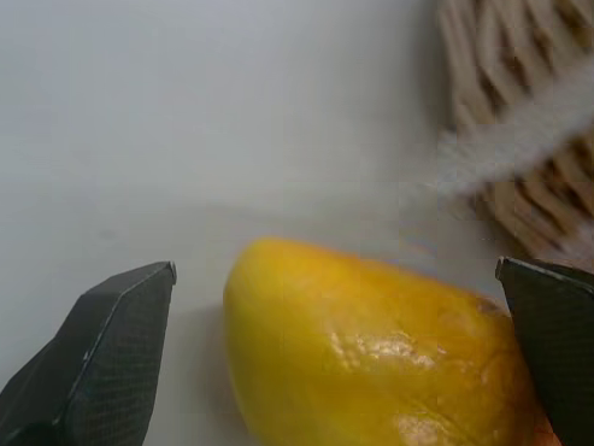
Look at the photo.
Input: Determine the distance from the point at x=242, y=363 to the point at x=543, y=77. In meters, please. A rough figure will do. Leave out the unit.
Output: 0.09
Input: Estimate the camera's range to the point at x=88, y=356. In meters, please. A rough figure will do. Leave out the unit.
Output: 0.06
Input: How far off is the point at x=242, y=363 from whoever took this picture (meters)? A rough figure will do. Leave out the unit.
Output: 0.09
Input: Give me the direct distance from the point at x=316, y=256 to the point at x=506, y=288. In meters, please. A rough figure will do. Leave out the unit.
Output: 0.04
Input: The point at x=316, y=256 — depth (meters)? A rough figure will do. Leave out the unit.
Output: 0.09
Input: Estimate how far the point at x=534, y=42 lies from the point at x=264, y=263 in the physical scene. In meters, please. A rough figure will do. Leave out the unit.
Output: 0.08
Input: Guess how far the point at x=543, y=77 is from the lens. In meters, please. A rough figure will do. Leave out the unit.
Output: 0.11
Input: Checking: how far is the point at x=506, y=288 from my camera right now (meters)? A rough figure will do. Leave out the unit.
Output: 0.10
